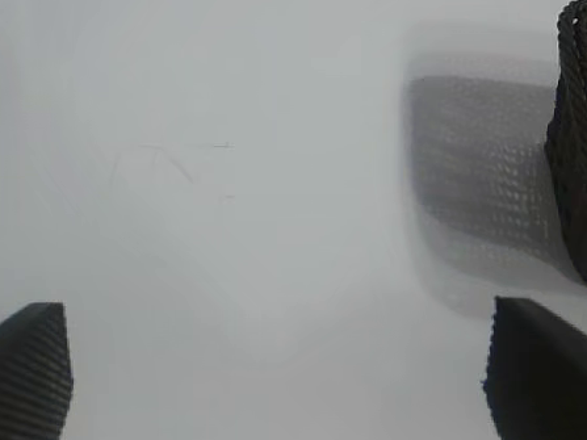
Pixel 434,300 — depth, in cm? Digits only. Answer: 40.4
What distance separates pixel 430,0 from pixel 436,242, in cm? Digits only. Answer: 23.9
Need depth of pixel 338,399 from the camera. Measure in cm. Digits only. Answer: 36.2
